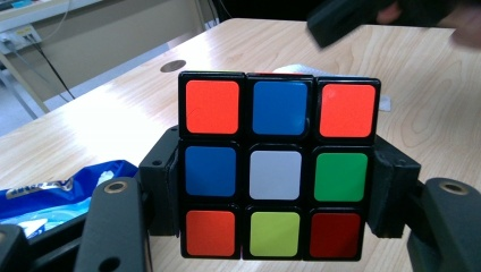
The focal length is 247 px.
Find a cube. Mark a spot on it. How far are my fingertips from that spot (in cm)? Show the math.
Where the fingertips would meet: pixel (261, 152), depth ≈ 11.4 cm
Cube: pixel (278, 164), depth ≈ 7.9 cm
Ahead = object depth - fingertip depth = 7.9 - 11.4 = -3.5 cm
Right of the fingertips ≈ 0.3 cm
Down from the fingertips ≈ 0.2 cm
Straight-line distance = √(ahead² + right² + down²) = √((-3.5)² + 0.3² + 0.2²) = 3.5 cm
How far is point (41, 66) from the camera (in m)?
1.24
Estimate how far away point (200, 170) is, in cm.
8.1
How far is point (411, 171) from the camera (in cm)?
7.0
